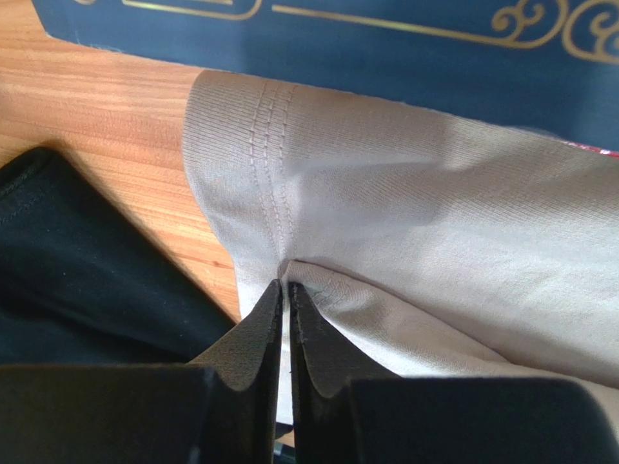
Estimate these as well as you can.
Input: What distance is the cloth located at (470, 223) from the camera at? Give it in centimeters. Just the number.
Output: 11.1
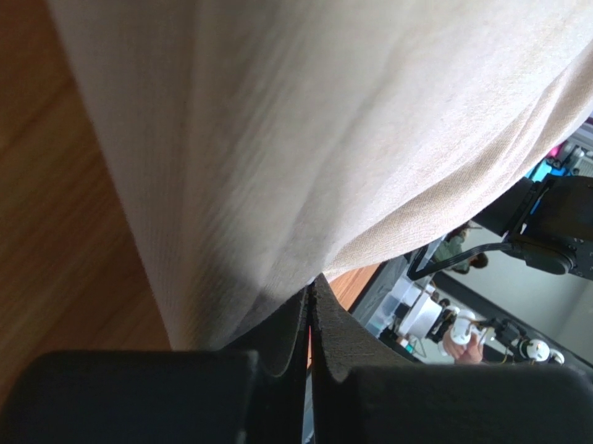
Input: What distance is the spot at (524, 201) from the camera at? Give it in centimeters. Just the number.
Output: 36.5
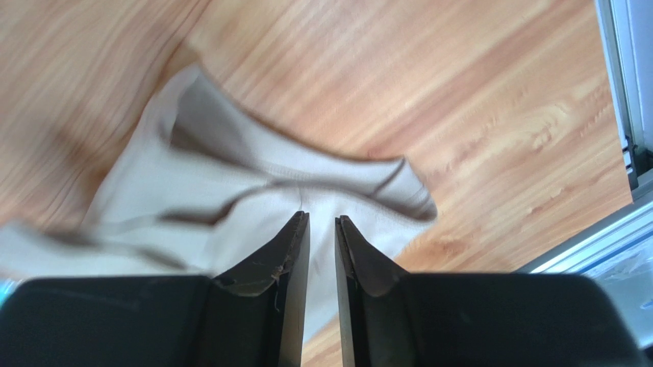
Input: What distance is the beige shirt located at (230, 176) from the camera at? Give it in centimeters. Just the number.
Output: 19.7
